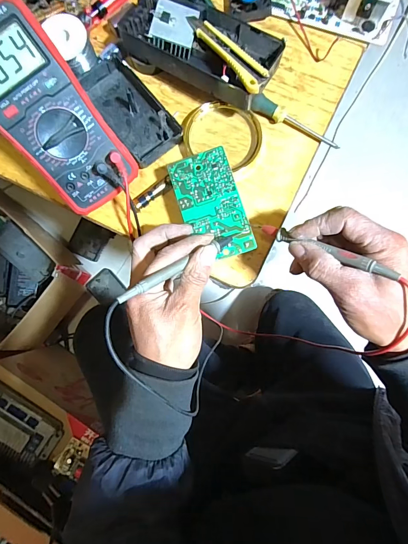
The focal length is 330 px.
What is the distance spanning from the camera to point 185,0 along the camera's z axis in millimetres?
369

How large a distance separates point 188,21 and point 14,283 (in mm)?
694

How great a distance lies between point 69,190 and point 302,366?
1.520ft

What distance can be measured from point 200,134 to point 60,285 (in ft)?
1.71

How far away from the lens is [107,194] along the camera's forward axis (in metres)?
0.36

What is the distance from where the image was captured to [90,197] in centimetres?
35.4

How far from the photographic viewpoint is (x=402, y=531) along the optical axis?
0.801 feet

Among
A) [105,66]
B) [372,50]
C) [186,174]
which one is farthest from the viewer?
[372,50]

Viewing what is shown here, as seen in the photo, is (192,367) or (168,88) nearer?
(192,367)

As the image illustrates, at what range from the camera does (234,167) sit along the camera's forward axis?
15.21 inches

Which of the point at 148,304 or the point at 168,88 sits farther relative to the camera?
the point at 168,88

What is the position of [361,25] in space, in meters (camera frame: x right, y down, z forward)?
(0.185, -0.289, 0.386)

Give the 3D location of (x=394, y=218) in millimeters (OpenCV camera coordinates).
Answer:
(543, -153, 937)

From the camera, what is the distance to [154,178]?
0.39 meters

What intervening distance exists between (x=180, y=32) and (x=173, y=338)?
32.8cm

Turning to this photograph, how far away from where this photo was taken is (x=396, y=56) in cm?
93.1

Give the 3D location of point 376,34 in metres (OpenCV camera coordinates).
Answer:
(0.204, -0.280, 0.388)

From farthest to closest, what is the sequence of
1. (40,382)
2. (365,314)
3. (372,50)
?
(372,50) → (40,382) → (365,314)

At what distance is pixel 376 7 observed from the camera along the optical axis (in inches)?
14.43

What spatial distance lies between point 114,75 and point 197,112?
0.363 ft

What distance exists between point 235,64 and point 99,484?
0.41 metres

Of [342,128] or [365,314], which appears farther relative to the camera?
[342,128]

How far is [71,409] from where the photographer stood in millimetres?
646
